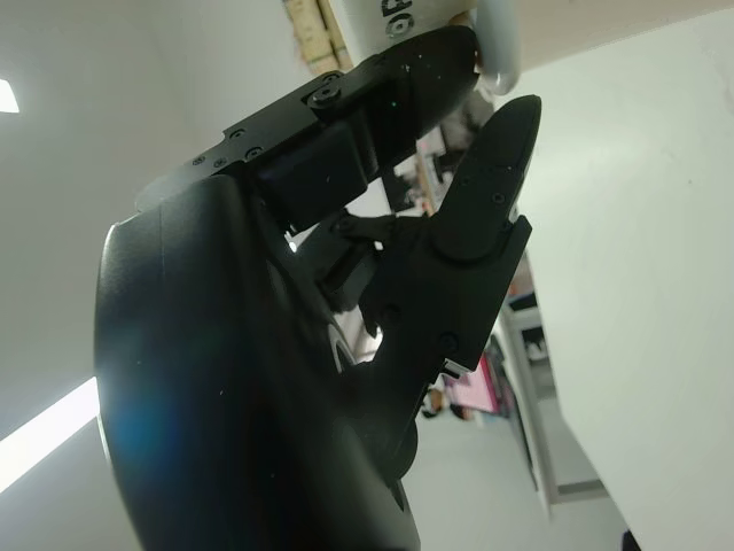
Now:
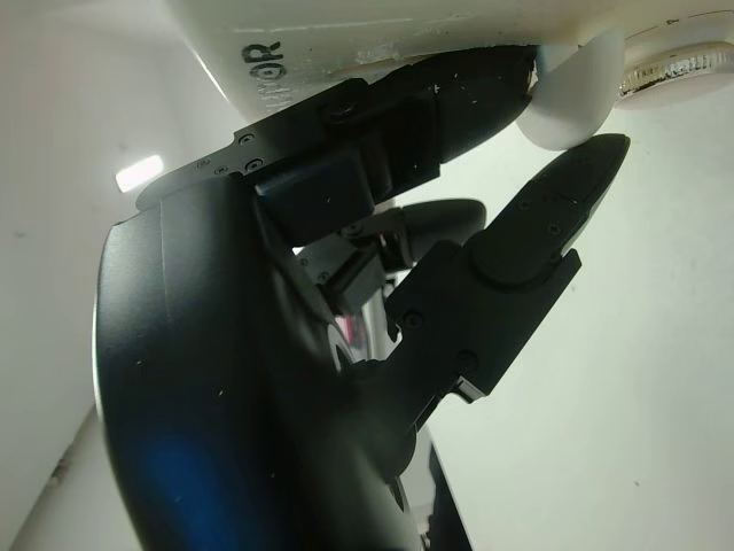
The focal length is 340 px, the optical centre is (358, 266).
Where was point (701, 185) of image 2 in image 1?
out of view
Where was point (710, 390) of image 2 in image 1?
out of view
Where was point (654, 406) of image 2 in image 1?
out of view
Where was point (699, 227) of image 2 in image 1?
out of view
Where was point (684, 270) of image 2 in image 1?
out of view
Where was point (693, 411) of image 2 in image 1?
out of view
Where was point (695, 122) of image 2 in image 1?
out of view
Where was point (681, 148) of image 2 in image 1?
out of view
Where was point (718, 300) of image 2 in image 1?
out of view
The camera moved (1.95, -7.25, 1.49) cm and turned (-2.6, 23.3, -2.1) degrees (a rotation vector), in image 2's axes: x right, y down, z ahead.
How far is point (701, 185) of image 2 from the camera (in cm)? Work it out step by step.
Same point in image 1: out of view, so can't triangulate
Estimated depth ≈ 11.6 cm
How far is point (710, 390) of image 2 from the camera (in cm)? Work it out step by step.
Same point in image 1: out of view, so can't triangulate
Estimated depth ≈ 13.1 cm
